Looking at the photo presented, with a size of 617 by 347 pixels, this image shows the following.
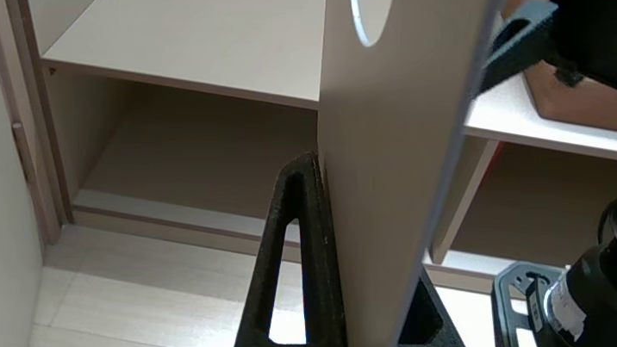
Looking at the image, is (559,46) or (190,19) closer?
(559,46)

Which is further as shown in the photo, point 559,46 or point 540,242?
point 540,242

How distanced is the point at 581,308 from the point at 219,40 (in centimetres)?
75.7

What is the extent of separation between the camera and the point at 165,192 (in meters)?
1.23

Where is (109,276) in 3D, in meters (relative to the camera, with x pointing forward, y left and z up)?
(1.085, 0.400, -0.206)

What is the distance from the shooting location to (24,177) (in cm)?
95.2

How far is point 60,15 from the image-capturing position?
955mm

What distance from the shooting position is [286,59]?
0.99 metres

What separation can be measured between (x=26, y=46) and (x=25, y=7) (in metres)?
0.07

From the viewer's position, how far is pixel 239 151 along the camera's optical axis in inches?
53.06

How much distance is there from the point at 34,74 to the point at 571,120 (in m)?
0.87

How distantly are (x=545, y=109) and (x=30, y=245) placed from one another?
900mm

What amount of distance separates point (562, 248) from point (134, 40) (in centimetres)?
98.8

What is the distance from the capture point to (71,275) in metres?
1.07

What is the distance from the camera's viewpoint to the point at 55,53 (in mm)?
933

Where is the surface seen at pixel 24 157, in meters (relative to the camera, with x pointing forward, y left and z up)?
(0.933, 0.489, 0.028)

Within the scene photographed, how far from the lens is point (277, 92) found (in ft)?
3.02

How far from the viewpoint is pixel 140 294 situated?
1.07m

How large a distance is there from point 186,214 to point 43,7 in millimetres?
495

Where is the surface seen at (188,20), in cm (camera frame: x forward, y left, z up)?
(105.1, 22.8, 28.6)
